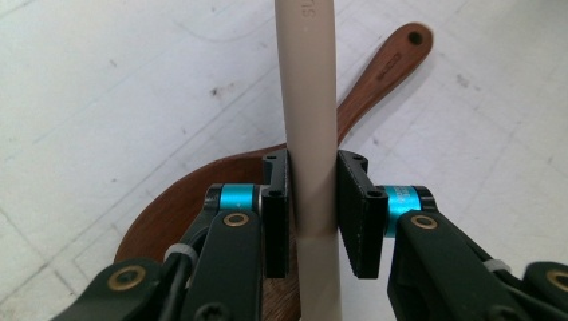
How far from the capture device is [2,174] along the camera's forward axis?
0.13m

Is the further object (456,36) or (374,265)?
(456,36)

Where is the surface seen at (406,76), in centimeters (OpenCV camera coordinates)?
(6.9, -4.7, 16.2)

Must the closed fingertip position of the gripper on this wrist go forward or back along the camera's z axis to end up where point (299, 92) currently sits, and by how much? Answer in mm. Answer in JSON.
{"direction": "back", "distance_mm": 27}

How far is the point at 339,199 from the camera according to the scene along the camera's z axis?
9.1 cm

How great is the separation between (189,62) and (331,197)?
11.7 centimetres

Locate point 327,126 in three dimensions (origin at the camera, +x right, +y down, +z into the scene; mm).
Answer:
(13, -10, 87)

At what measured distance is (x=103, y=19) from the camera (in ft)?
0.54

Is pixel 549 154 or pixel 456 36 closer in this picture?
pixel 549 154

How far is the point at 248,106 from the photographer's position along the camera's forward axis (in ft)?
0.51

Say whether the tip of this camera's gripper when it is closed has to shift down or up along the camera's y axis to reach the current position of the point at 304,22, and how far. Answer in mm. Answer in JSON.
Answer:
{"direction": "up", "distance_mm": 47}

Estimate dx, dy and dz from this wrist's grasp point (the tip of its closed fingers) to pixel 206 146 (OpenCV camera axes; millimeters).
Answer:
(-48, -14, 31)

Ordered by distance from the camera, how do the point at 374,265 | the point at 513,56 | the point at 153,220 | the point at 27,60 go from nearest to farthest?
the point at 374,265 → the point at 153,220 → the point at 27,60 → the point at 513,56

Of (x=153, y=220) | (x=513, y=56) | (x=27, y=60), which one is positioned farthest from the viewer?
(x=513, y=56)

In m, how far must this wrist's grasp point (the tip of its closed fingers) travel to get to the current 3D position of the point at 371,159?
0.05

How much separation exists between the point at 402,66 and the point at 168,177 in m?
0.13

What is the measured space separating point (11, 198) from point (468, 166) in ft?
0.72

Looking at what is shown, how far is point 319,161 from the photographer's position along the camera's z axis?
0.09m

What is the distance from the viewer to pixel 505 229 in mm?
145

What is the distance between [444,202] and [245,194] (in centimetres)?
11.6

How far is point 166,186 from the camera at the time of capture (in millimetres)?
135

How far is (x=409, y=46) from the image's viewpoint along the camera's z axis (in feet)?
0.53

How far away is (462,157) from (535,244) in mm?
53

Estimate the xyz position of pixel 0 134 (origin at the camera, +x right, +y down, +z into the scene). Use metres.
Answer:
(-0.133, -0.012, 0.136)

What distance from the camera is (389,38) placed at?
0.549 feet
